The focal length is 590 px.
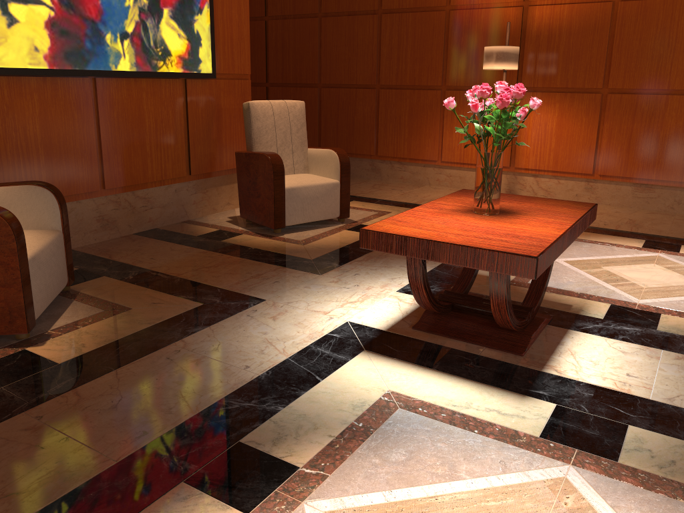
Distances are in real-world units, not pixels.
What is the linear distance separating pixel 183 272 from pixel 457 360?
71.1 inches

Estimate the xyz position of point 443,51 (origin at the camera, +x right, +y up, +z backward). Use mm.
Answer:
(1072, 1913, -6230)

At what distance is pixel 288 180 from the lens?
14.9 ft

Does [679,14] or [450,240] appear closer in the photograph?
[450,240]

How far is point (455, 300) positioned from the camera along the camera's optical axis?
2.85m

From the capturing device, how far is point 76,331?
8.83 feet

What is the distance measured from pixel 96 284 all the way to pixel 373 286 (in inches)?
61.2

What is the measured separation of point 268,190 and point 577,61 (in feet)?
10.7

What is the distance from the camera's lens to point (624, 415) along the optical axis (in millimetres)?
2072

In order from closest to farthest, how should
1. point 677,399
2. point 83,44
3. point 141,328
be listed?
1. point 677,399
2. point 141,328
3. point 83,44

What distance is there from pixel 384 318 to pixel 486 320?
1.59ft

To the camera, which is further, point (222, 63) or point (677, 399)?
point (222, 63)

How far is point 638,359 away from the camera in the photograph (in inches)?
98.2

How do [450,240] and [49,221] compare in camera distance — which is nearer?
[450,240]

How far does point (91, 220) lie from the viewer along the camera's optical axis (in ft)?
13.4

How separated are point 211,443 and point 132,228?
9.36ft

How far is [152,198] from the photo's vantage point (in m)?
4.52

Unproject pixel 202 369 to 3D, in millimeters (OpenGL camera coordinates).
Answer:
(-554, -544, -2354)

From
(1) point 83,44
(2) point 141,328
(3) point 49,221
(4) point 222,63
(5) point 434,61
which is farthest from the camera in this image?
(5) point 434,61

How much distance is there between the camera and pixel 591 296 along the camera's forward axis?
323 centimetres

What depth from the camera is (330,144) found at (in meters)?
7.21

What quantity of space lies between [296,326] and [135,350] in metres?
0.72

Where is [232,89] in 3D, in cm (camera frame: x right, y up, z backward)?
(-93, 122, -503)
